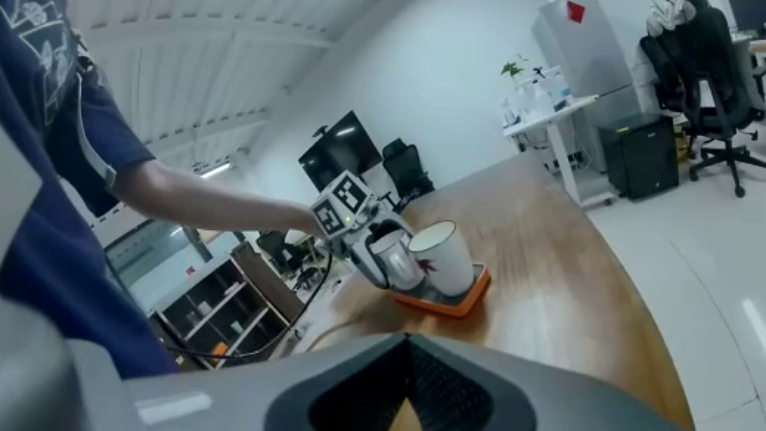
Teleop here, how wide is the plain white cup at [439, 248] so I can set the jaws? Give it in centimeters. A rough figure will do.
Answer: about 6 cm
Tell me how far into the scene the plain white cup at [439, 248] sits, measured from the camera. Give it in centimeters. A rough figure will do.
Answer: about 27 cm
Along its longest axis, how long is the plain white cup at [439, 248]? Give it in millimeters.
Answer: about 101 mm
